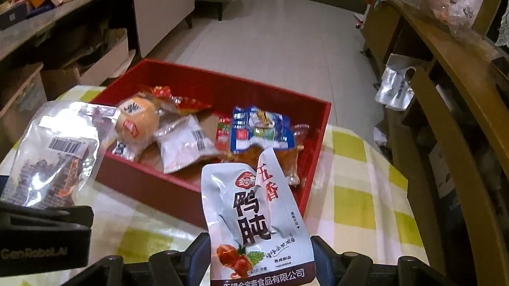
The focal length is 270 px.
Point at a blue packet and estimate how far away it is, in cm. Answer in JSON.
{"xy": [253, 127], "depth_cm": 28.4}
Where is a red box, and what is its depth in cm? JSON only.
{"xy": [174, 195], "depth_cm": 23.4}
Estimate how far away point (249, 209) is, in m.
0.14
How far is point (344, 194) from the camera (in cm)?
31.4
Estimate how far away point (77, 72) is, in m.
0.50
